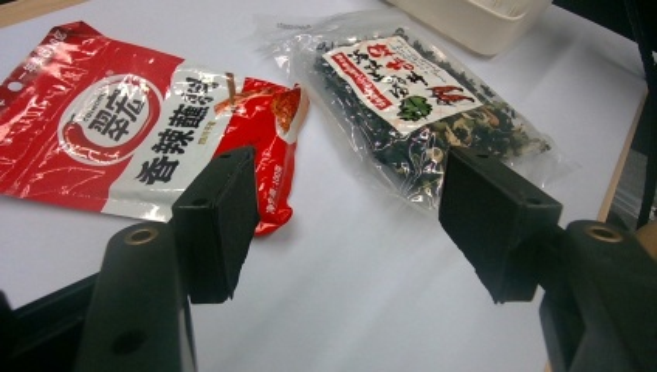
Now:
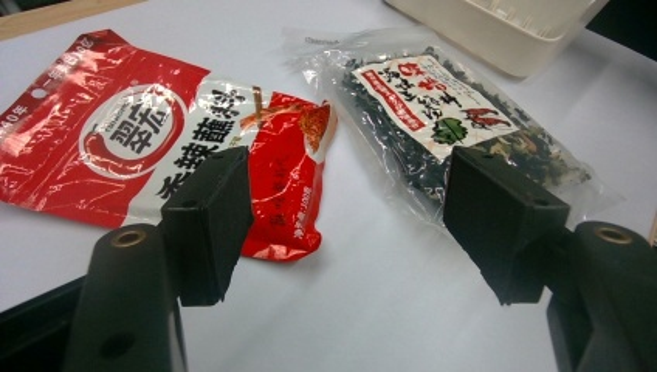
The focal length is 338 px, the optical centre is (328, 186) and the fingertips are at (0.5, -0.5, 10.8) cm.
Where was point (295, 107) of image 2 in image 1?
[267, 91]
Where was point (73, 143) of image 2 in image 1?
[53, 133]
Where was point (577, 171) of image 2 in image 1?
[537, 142]
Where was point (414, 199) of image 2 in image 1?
[381, 173]
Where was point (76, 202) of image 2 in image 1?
[59, 188]
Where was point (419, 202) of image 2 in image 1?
[386, 176]
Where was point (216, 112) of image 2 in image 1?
[191, 98]
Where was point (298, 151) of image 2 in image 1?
[270, 132]
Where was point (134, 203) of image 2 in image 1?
[114, 188]
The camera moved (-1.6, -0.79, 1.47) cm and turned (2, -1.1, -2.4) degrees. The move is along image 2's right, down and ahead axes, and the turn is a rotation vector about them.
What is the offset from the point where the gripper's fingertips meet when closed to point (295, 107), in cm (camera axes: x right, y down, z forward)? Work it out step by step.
In image 1: (267, 91)
Lens distortion: small
Without the rotation = (267, 91) rotated by (-2, 1.1, 2.4) degrees = (278, 102)
Parallax in x = 278 − 295 = -17 px
Pixels from centre = 278 − 328 = -50 px
Depth = (focal length × move right − pixels from centre × move ahead) / parallax = (338 × (-1.6) − (-50) × 1.47) / (-17) = (-540.8 − (-73.5)) / (-17) = -467.3 / (-17) = 27.5 cm
Right of the camera = (x − centre x) × depth / focal length = (295 − 328) × 27.5 / 338 = -2.7 cm
Down from the camera = (y − centre y) × depth / focal length = (107 − 186) × 27.5 / 338 = -6.4 cm
Offset = (right, down, depth) − fingertips = (-2.7, -6.4, 27.5) − (0.5, -0.5, 10.8) = (-3.2, -5.9, 16.7) cm
Between the fingers? no
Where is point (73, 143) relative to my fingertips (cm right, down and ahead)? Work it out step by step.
In image 1: (53, 133)
Lens distortion: small
Without the rotation = (53, 133) rotated by (-2, 1.1, 2.4) degrees = (67, 135)
Parallax in y = 135 − 143 = -8 px, too small to triangulate
Estimated depth ≈ 22.5 cm
Right of the camera ≈ -17.2 cm
Down from the camera ≈ -2.9 cm
Offset = (right, down, depth) − fingertips = (-17.2, -2.9, 22.5) − (0.5, -0.5, 10.8) = (-17.7, -2.4, 11.7) cm
Between the fingers? no
